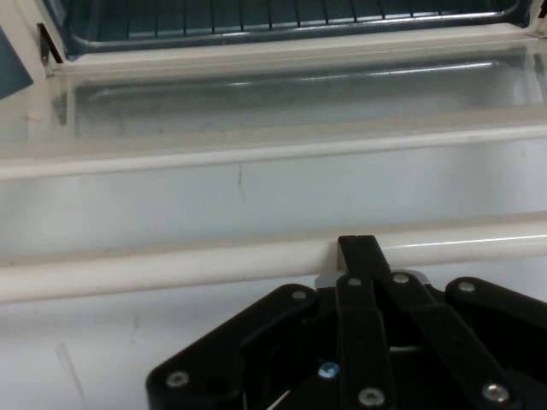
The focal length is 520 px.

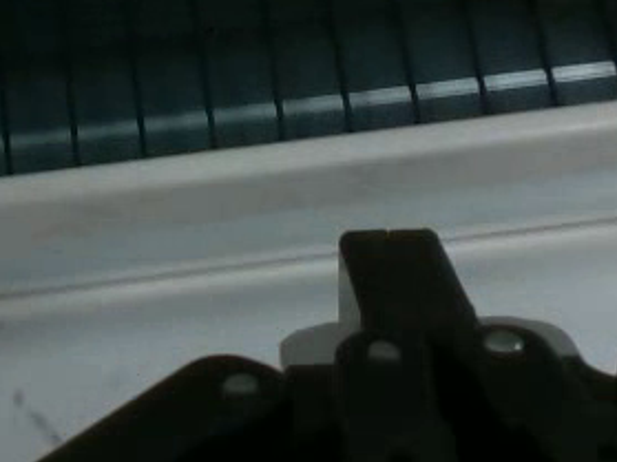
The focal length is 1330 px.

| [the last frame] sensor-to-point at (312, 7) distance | 51 cm |
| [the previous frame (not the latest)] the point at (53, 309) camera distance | 37 cm |
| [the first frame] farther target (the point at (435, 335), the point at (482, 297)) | the point at (482, 297) |
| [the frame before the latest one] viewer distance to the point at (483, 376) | 10 cm |
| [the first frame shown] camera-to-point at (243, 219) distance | 42 cm |
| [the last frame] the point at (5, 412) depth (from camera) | 49 cm |
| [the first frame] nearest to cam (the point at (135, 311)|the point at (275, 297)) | the point at (275, 297) |
